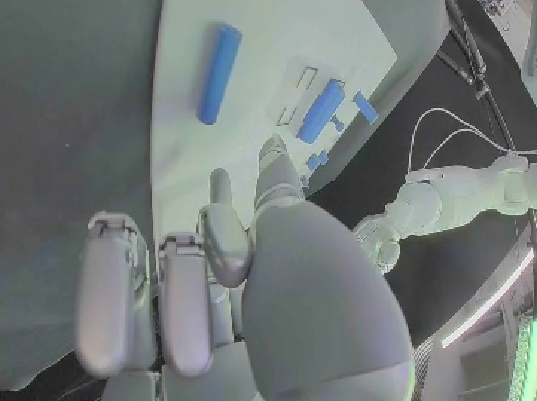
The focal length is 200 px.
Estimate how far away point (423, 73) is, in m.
0.489
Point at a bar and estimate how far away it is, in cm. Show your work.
Position in the image: (220, 70)
Opposite edges: (206, 124), (231, 26)
Apparent span = sqrt((231 - 206)^2 + (124 - 26)^2) = 101 px
Actual span ≈ 5.0 cm
Depth = focal length * actual span / apparent span = 200 * 5.0 / 101 = 9.9 cm
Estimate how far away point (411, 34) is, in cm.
23.1
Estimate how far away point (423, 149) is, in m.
0.571
